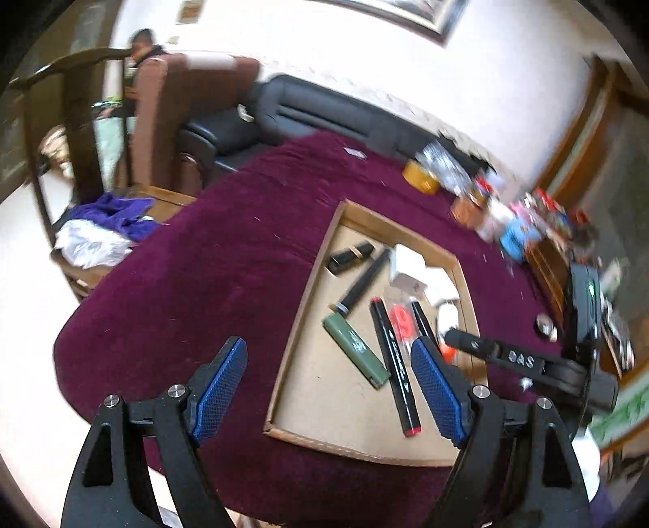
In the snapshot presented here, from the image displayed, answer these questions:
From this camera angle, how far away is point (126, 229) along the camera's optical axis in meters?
0.450

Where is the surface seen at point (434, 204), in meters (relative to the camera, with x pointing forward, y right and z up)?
(0.585, 0.279, 0.178)

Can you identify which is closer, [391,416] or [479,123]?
[391,416]

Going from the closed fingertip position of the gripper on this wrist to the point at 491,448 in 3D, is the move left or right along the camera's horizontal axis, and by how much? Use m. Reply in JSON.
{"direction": "right", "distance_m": 0.045}

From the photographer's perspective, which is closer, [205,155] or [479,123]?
[205,155]

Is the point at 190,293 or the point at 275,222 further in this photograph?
the point at 275,222

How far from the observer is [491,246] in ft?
1.870

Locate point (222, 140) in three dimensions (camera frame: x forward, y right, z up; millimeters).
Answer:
(1030, -515, 661)

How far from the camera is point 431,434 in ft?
0.584

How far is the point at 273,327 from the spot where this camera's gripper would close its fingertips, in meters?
0.087

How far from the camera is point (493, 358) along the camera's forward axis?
137mm

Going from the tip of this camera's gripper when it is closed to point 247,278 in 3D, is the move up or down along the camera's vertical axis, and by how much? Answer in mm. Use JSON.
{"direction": "up", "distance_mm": 30}

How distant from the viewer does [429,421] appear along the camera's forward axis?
188mm

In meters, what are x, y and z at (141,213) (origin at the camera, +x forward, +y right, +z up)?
(0.528, -0.505, 0.164)

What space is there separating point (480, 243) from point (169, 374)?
0.669 metres

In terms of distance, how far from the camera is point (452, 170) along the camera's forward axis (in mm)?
1284

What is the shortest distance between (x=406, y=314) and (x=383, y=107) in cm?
167.7

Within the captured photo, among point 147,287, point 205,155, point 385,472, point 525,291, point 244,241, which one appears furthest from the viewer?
point 205,155

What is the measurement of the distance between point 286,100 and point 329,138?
98.2 centimetres

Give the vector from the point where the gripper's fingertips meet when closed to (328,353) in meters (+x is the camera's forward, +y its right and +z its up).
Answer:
(0.075, 0.002, -0.034)

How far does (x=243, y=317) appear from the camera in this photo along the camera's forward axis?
199 millimetres

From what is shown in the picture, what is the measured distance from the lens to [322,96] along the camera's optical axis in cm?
127.0

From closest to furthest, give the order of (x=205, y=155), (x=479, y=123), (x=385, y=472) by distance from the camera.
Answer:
(x=385, y=472) → (x=205, y=155) → (x=479, y=123)

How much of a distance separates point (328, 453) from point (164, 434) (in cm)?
13.6

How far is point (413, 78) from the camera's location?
1.219 m

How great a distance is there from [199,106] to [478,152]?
187.7cm

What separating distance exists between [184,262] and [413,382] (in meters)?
0.244
